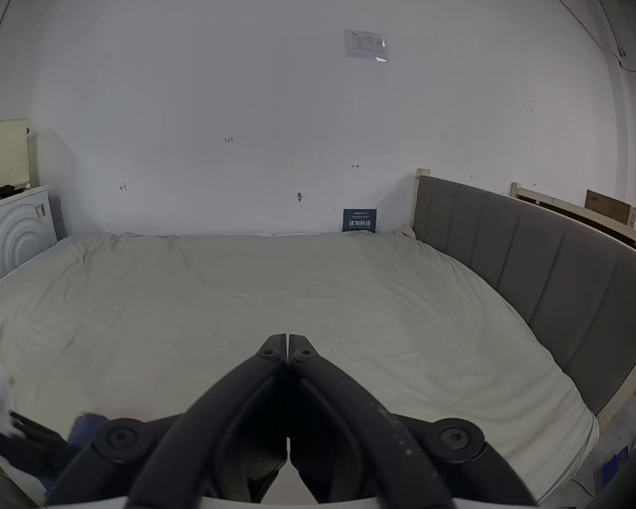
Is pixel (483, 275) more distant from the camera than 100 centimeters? no
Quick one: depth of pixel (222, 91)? around 89.5 centimeters
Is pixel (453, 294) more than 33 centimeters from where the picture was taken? yes
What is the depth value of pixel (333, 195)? around 117.1 centimeters
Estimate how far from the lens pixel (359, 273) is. around 78.7 centimeters
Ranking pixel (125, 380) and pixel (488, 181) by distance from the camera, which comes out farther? pixel (488, 181)
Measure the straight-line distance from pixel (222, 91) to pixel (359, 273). around 101.4 centimeters
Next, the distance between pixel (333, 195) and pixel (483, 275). around 77.1 centimeters
